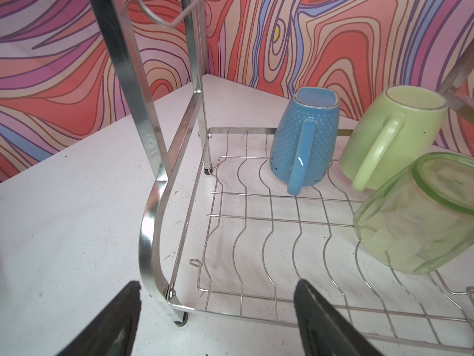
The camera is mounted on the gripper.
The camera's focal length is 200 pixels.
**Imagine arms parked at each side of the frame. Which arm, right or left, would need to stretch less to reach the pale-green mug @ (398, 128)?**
Right

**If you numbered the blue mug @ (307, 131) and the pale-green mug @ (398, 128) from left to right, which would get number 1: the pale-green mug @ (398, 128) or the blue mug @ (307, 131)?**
The blue mug

